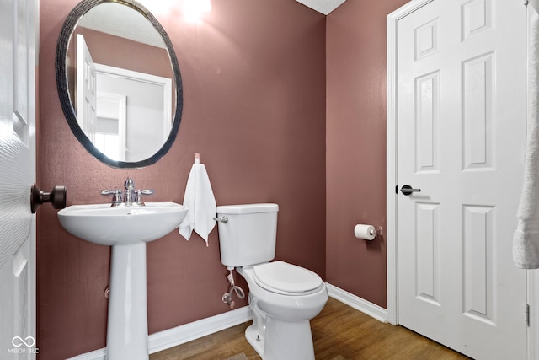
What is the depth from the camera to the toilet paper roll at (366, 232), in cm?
193.0
